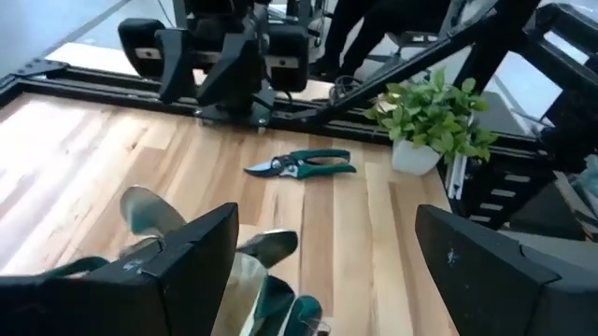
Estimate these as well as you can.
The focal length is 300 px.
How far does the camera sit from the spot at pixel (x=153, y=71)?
around 0.321 m
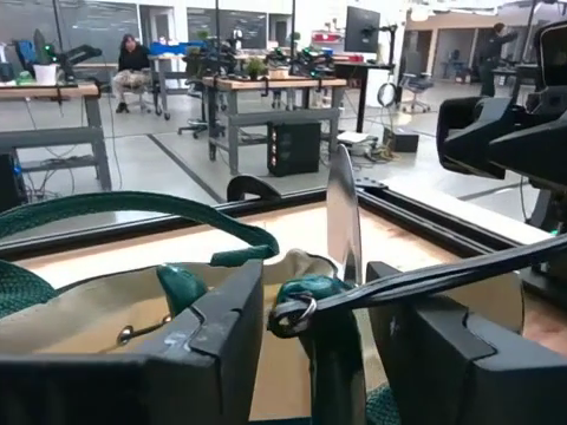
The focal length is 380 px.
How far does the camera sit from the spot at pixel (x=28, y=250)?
around 0.482 m
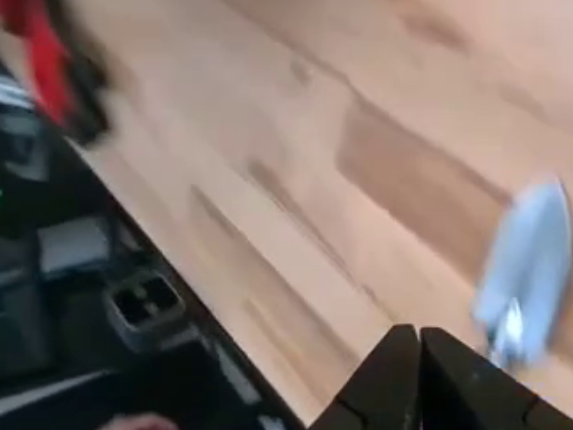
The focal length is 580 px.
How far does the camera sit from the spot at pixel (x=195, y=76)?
around 0.351 m
